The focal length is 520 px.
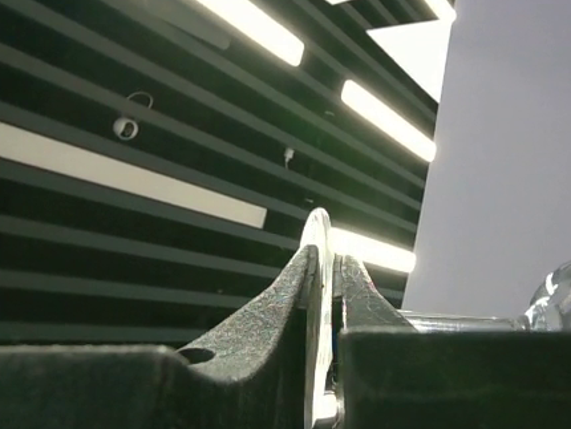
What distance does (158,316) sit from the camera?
238.3 cm

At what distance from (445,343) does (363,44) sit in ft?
9.490

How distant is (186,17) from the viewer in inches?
82.94

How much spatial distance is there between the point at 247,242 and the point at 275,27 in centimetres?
105.9

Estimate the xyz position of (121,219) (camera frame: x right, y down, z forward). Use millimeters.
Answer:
(-651, 19, 2190)

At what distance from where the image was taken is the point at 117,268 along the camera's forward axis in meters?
2.216

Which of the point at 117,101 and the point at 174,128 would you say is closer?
the point at 117,101

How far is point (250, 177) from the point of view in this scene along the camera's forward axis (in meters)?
2.584

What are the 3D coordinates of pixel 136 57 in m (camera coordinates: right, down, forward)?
(-0.583, -0.618, 2.110)

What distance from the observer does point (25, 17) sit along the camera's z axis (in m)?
1.834

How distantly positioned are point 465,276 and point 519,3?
49.3 cm

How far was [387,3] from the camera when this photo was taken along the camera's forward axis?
9.036ft

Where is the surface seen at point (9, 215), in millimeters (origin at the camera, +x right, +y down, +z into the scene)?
(-952, 2, 1940)

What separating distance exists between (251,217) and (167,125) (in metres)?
0.629

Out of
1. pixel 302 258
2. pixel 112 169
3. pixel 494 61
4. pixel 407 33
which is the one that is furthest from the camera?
pixel 112 169

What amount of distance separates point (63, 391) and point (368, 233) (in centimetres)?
329.5

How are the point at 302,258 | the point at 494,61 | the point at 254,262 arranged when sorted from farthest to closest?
1. the point at 254,262
2. the point at 494,61
3. the point at 302,258

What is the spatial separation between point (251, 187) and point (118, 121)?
2.414 feet

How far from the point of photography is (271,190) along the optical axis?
2.708 metres

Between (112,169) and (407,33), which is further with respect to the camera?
(112,169)

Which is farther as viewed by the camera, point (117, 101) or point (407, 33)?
point (117, 101)

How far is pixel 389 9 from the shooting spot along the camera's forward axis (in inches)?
110.24

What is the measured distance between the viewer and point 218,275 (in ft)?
8.294
